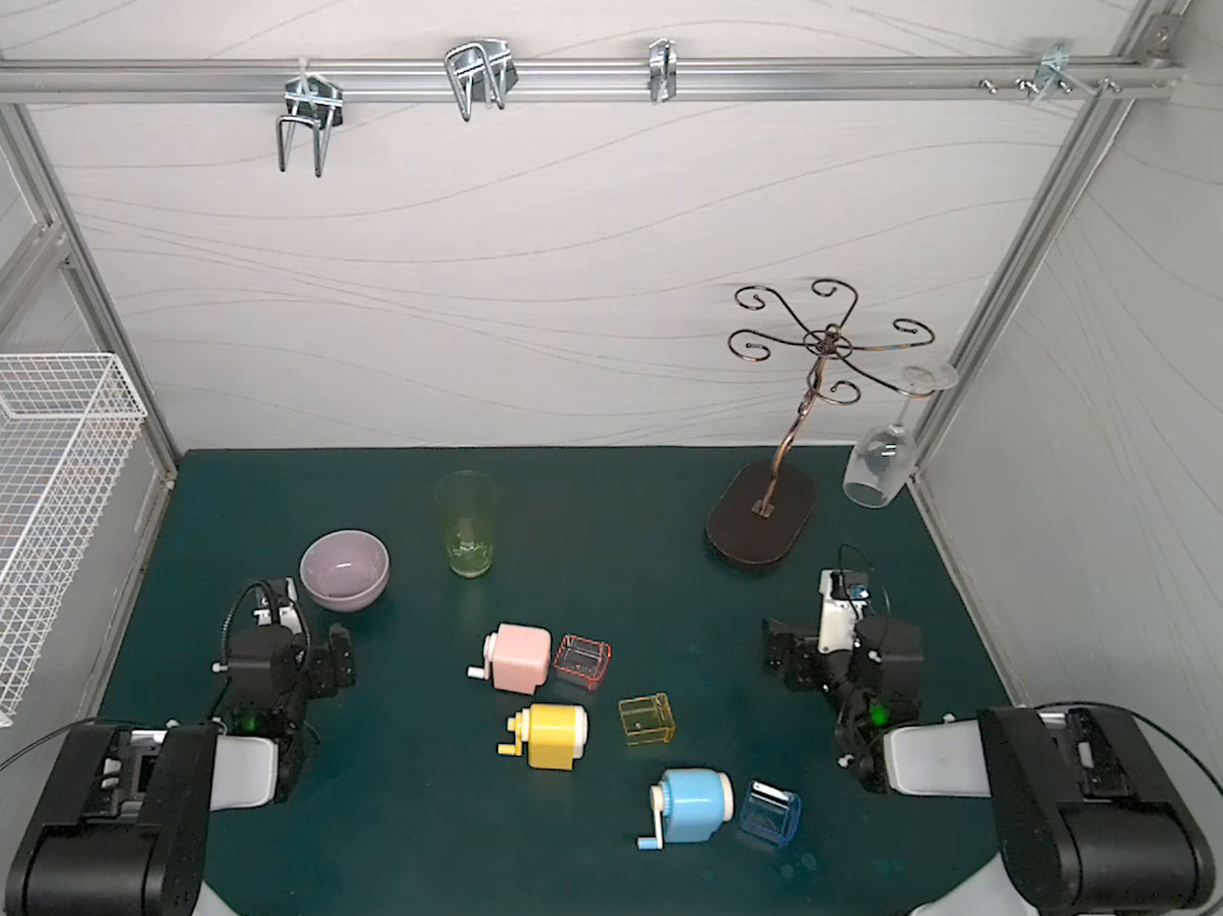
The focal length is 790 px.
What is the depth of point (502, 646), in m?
0.938
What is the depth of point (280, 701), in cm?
75.9
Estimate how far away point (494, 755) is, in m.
0.907
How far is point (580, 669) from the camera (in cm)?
99.4
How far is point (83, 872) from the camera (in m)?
0.453
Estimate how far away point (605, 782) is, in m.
0.932
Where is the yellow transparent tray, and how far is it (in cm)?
(653, 715), 96.6 cm
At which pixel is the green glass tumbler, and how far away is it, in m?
(469, 518), 1.002 m
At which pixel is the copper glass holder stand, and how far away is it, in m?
(766, 509), 1.144 m
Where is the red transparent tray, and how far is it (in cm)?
(585, 667), 99.5 cm
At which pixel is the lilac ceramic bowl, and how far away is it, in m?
(346, 569), 1.047 m
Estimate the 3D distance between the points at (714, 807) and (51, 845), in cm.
60.0
